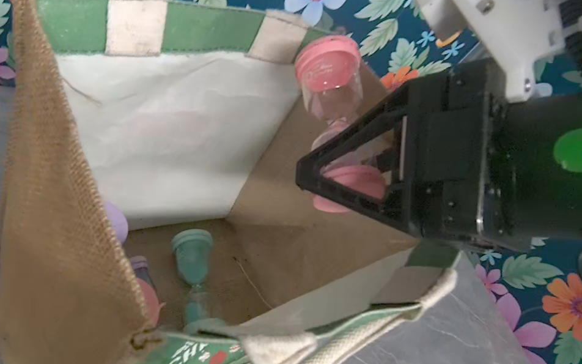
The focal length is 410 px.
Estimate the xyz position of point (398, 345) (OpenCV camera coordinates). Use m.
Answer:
(0.125, 0.189, 0.525)

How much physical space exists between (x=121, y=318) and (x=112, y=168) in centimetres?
23.1

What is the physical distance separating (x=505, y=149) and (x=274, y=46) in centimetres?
18.6

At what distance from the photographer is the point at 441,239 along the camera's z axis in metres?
0.188

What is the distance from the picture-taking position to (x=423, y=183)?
0.189 m

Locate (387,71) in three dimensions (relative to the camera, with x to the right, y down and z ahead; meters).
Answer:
(0.144, -0.163, 0.721)

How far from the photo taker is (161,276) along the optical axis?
0.389 metres

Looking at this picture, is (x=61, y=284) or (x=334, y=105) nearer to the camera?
(x=61, y=284)

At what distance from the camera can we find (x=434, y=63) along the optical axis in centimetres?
75.7

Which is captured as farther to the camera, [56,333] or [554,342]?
[554,342]

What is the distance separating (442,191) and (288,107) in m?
0.217

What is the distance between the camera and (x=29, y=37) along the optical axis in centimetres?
17.0

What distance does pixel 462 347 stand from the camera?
59.0cm

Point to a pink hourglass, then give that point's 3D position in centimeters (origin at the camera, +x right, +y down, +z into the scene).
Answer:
[329,93], at (2.2, -5.5, 29.2)

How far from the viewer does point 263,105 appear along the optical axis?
0.366 m

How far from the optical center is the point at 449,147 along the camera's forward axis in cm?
18.5

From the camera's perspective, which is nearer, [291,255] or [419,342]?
[291,255]
